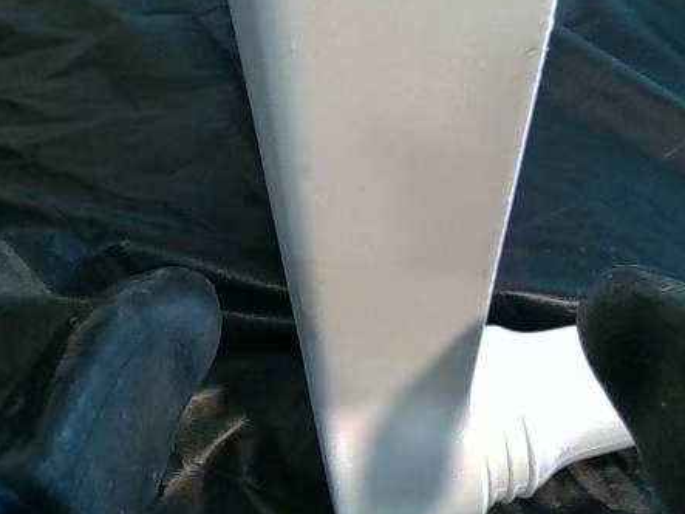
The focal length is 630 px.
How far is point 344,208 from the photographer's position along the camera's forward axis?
0.085 m

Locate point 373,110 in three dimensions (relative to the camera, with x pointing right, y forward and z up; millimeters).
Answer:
(4, 76, 18)

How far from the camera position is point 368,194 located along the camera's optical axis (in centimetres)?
8.4

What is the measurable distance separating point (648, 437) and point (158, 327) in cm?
6.6

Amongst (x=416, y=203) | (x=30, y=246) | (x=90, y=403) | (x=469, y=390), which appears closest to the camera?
(x=90, y=403)

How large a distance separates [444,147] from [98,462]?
54mm

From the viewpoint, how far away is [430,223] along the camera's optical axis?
0.290ft

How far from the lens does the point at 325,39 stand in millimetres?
71

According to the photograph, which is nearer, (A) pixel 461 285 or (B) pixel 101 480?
(B) pixel 101 480

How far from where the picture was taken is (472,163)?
0.272ft

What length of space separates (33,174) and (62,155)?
0.052 feet

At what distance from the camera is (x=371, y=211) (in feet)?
0.282

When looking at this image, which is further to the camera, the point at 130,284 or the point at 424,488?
the point at 424,488

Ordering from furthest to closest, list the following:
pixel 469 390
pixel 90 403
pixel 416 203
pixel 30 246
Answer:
pixel 30 246, pixel 469 390, pixel 416 203, pixel 90 403

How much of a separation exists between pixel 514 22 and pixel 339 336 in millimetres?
54

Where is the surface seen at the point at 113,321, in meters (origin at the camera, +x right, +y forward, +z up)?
(-0.027, 0.074, -0.007)

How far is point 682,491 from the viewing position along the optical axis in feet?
0.252

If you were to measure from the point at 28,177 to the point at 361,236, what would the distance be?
22.9 centimetres

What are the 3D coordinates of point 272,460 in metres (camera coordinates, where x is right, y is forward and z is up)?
(-0.020, 0.182, -0.058)

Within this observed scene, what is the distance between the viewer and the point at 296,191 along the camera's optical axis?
0.084 m

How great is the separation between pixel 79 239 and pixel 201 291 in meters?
0.167

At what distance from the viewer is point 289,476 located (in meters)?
0.179

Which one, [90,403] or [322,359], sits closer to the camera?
[90,403]
